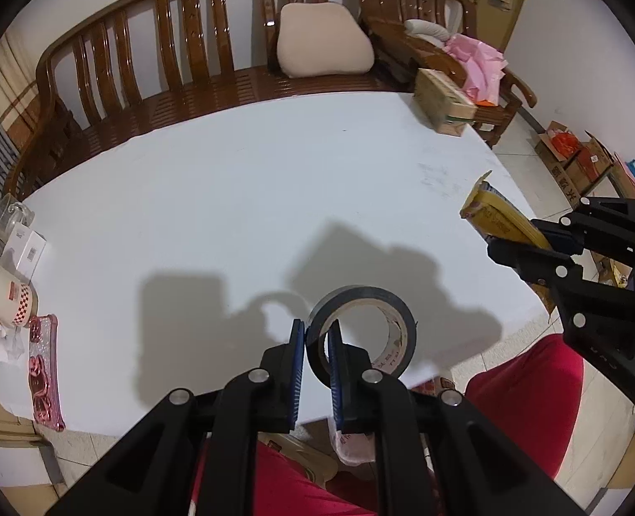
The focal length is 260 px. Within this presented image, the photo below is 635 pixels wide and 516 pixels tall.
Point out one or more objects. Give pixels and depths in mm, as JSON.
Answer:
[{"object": "wrapper", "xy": [496, 219], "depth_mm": 106}, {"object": "black tape roll", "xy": [372, 316], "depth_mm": 243}, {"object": "white table", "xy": [234, 190], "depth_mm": 301}]

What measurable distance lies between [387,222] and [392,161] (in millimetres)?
110

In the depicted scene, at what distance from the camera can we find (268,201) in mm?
295

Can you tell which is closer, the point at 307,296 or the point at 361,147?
the point at 307,296

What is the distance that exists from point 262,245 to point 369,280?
0.387 ft

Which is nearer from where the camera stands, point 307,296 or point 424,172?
point 307,296

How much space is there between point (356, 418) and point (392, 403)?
0.011 m

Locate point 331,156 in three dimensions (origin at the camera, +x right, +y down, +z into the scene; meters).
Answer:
(0.020, -0.141, 0.334)

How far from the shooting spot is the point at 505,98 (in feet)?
2.825

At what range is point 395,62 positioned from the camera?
0.746 meters

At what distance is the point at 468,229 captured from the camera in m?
0.294

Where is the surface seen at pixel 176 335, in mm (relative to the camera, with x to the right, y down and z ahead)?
(-142, 78, 222)

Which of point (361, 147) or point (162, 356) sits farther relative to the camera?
point (361, 147)

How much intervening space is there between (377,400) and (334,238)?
0.716 ft

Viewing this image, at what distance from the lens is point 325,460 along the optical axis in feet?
1.731

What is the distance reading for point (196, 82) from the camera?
2.777 ft

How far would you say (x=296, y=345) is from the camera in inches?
3.85

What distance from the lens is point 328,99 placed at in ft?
1.323
